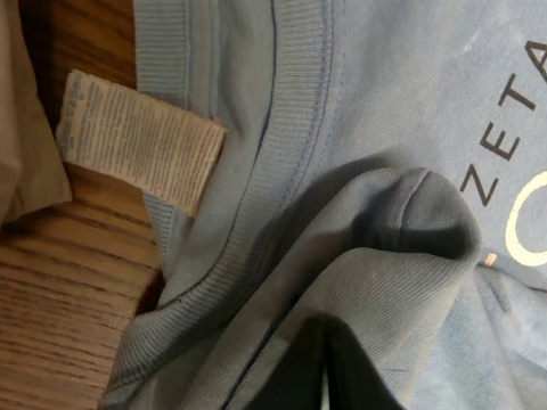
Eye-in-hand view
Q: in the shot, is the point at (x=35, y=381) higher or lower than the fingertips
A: Lower
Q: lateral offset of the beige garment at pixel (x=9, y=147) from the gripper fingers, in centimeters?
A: Left: 7.5 centimetres
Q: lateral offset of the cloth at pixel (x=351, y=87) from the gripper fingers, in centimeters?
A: Right: 0.8 centimetres
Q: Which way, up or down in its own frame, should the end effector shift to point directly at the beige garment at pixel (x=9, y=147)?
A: Up
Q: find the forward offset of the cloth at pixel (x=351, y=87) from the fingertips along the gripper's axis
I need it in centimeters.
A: Around 5.2 centimetres
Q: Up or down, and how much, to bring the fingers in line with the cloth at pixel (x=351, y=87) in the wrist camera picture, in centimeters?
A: Up: 5.4 centimetres
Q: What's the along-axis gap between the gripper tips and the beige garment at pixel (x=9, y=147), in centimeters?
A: Around 1.3 centimetres
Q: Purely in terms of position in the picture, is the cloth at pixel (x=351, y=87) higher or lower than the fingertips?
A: Higher
